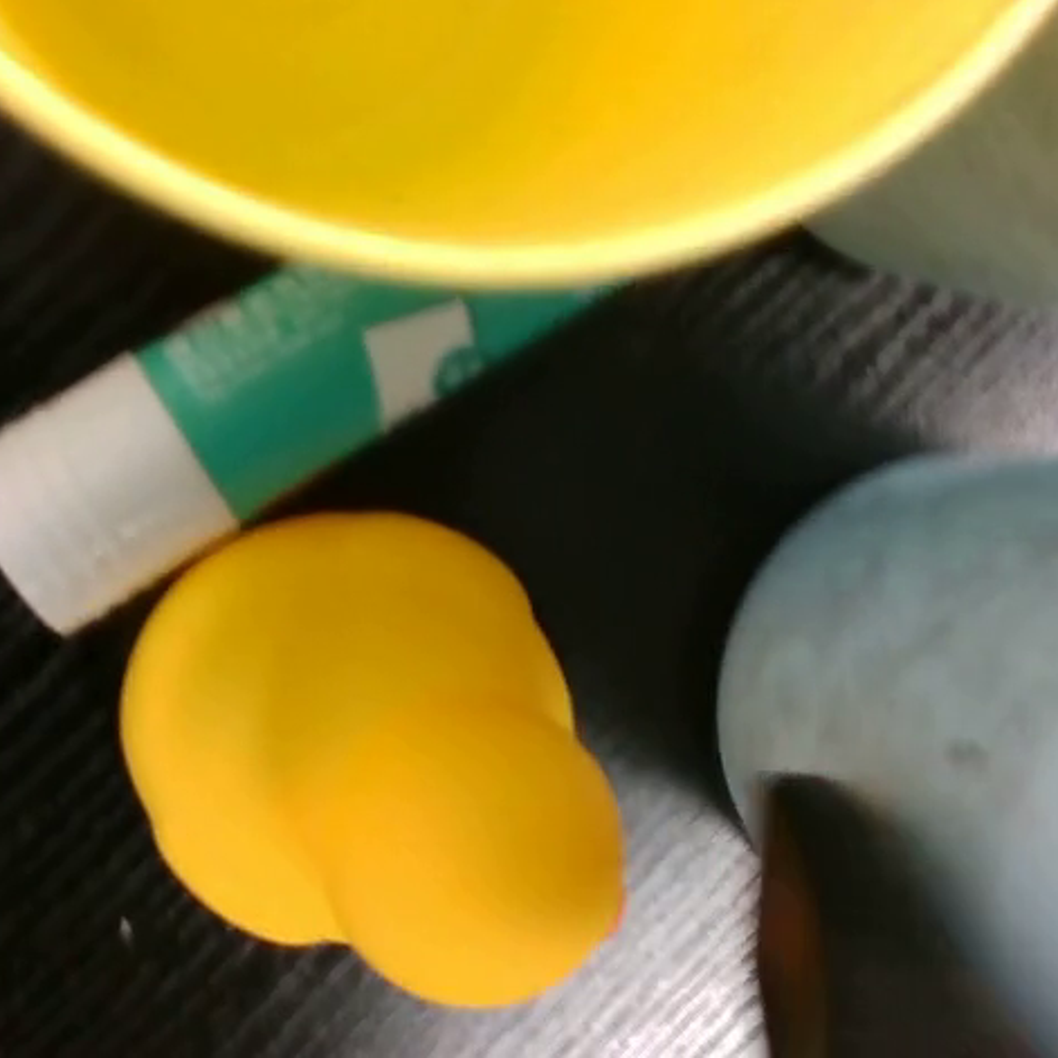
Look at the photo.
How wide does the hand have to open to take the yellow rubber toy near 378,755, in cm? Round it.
4cm

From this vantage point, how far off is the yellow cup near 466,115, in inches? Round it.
5in

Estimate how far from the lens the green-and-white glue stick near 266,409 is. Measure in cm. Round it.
13cm

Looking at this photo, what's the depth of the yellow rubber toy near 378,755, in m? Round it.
0.12m

